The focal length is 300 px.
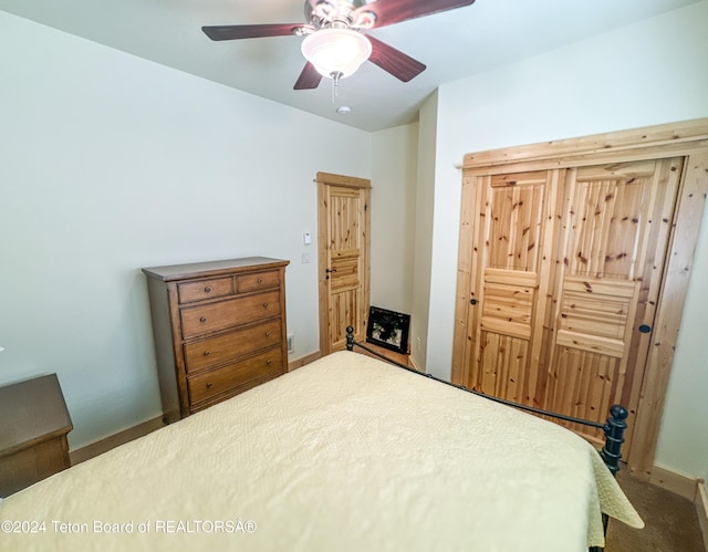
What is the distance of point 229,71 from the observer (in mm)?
2229

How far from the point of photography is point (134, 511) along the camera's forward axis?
0.91 m

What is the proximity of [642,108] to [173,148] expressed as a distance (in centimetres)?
312

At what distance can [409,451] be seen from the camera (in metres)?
1.13

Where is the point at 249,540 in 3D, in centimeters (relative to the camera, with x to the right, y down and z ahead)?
(-29, 74, 83)

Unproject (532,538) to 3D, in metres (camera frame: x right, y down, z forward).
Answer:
(0.50, 0.73, 0.83)

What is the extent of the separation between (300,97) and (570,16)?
6.53ft

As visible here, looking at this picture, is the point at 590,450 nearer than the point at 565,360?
Yes

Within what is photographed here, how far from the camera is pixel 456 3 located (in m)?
1.08

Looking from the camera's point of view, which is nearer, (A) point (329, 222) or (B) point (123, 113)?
(B) point (123, 113)

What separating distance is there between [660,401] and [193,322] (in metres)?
3.05

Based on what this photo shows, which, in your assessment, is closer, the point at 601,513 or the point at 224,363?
the point at 601,513

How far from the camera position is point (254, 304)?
91.5 inches

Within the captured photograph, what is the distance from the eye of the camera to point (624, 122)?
1.81 metres

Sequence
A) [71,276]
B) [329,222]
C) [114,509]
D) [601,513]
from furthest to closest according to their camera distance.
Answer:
[329,222]
[71,276]
[601,513]
[114,509]

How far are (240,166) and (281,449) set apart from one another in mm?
2344

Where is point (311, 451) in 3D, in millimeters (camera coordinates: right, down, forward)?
(-164, 676, 1138)

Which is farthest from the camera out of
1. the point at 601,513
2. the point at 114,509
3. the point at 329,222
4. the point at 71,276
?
the point at 329,222

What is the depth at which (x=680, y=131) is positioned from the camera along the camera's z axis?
5.42 feet

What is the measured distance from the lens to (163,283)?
1.93 meters

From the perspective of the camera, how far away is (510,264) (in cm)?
237

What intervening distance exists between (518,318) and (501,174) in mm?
1144

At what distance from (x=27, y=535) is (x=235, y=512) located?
563mm
